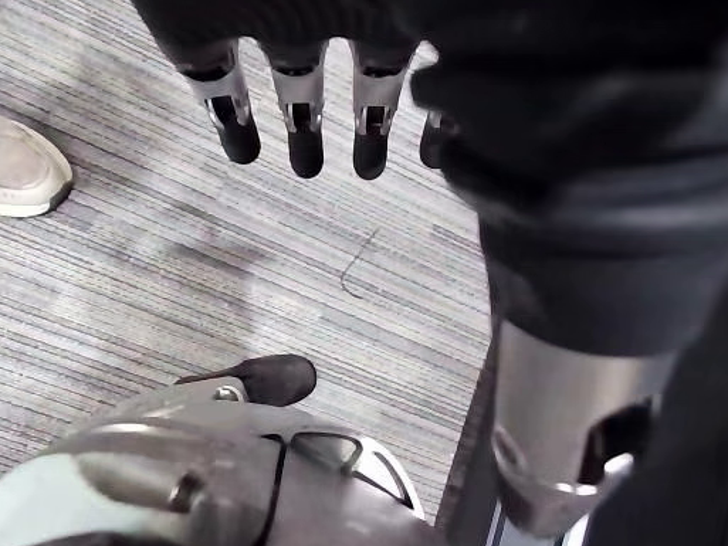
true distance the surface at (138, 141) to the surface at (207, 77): 51.7 cm
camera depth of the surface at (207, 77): 12.4 cm
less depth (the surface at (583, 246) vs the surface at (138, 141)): the surface at (583, 246)
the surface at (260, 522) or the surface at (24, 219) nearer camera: the surface at (260, 522)
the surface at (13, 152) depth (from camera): 47.1 cm
